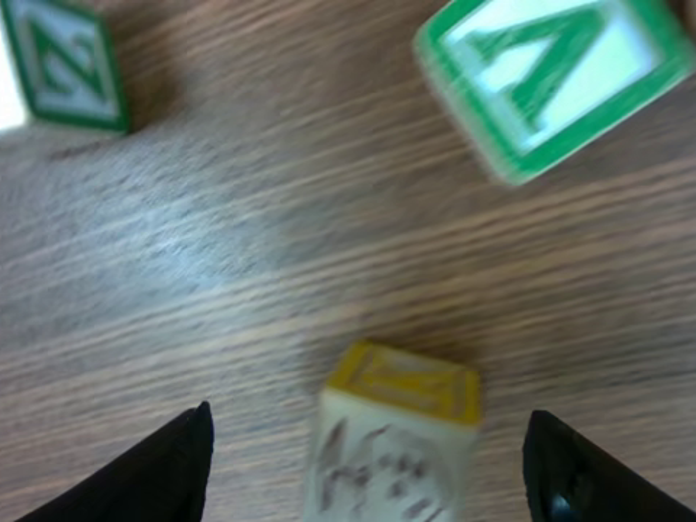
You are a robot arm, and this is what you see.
Q1. From where this photo was taken, how far away is the surface at (166, 77) in millimeters?
A1. 121 millimetres

Q2. Now determine: the surface at (290, 429) or the surface at (614, 267), which is farther from the camera?
A2. the surface at (290, 429)

Q3. Which sits further from the lens, the surface at (276, 64) or the surface at (89, 350)?
A3. the surface at (89, 350)

Q4. What depth would a depth sensor at the camera report for the surface at (74, 322) in millimeters?
A4. 139 millimetres

Q5. Estimate how far from the lens the surface at (292, 492) is. Measure in millimeters.
A5. 129 millimetres

Q6. How far is the surface at (276, 64) located from the surface at (74, 322) in millimeters?
A6. 93 millimetres

Q7. Please compute the straight-line distance between the surface at (166, 77) and the surface at (89, 350). Measure in millimeters.
A7. 80 millimetres

